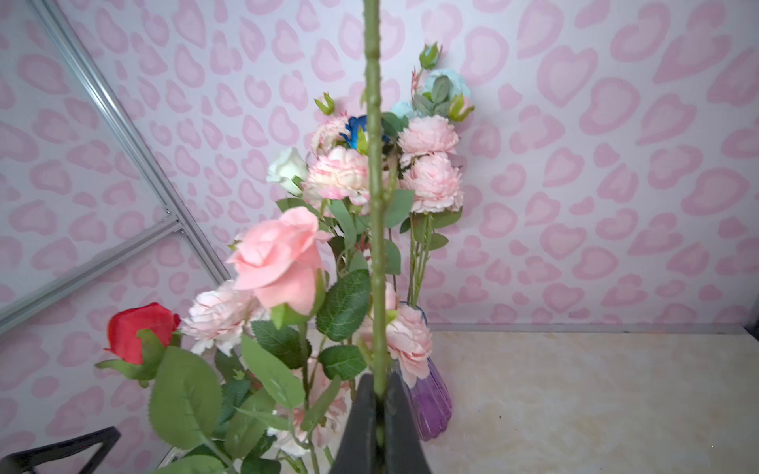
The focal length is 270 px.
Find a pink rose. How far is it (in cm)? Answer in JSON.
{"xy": [275, 259], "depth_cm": 14.2}
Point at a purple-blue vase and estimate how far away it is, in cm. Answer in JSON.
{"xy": [428, 394], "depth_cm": 42.5}
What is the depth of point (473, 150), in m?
0.47
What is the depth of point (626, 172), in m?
0.42
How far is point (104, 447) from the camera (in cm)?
27.3
